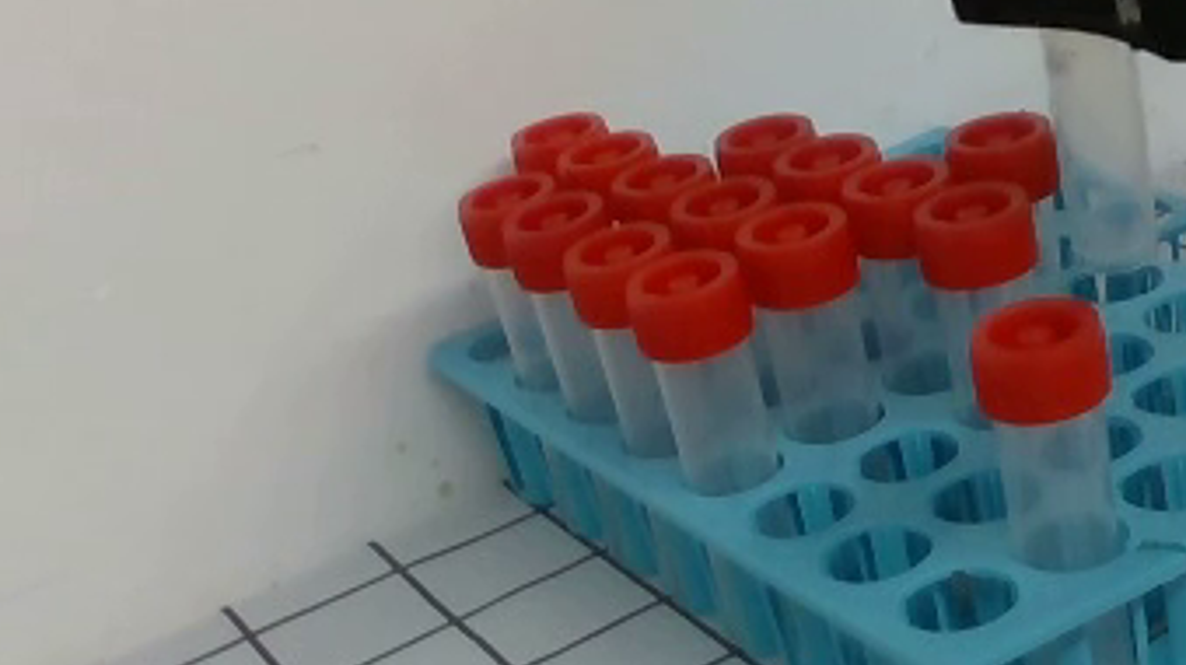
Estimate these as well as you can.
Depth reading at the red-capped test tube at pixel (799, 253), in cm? about 51.8 centimeters
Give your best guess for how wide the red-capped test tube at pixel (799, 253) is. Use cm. about 2.6 centimeters
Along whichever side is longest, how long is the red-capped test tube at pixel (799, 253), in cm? about 6.0 centimeters
